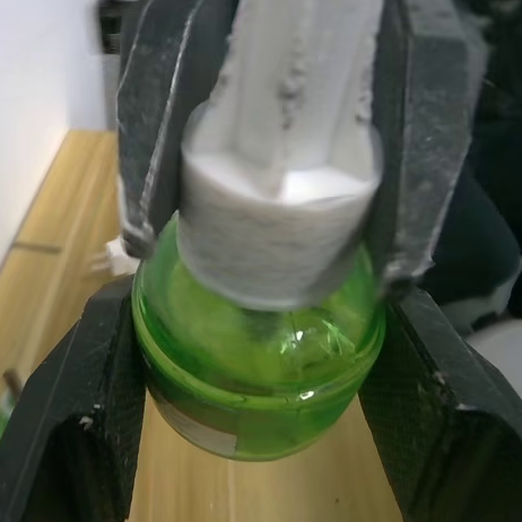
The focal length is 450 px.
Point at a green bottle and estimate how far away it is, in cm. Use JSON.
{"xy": [258, 354], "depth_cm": 6.2}
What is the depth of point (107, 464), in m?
0.06
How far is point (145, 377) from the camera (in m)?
0.07
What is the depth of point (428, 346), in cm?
6.4
